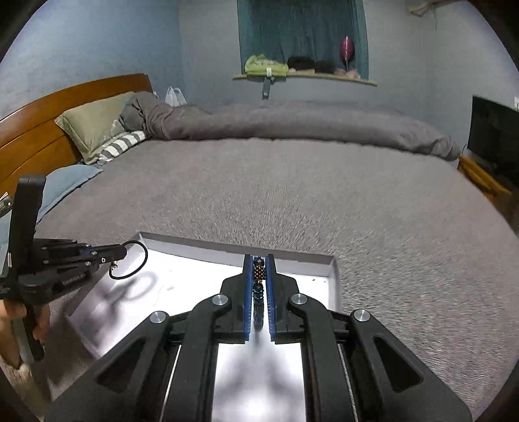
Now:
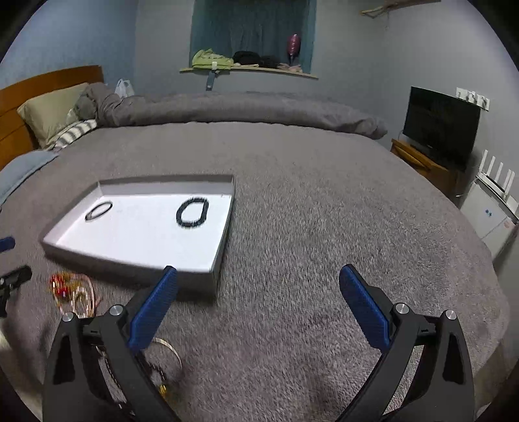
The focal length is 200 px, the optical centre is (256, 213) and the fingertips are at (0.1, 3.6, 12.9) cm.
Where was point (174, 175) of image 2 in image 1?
[246, 246]
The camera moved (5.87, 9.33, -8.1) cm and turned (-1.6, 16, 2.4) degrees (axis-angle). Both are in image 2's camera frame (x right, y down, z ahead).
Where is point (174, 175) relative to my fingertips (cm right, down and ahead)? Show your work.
Same point in image 1: (246, 246)
Lens distortion: small
Corrected for the turn = (246, 246) rotated by (1.6, -16, -2.4) degrees = (189, 244)
Parallax in y = 244 - 175 = 69 px
Pixels from centre = 244 - 213 = 31 px
Depth = (focal length · move down - pixels from centre · move ahead) / parallax = (200 · 9.33 - 31 · (-8.1)) / 69 = (1866 - (-251.1)) / 69 = 2117.1 / 69 = 30.7 cm
Right of the camera ≈ -13.7 cm
Down from the camera ≈ -6.2 cm
Offset = (right, down, depth) - fingertips = (-13.7, -6.2, 30.7) - (0.1, 3.6, 12.9) = (-13.8, -9.8, 17.8) cm
Between the fingers? no
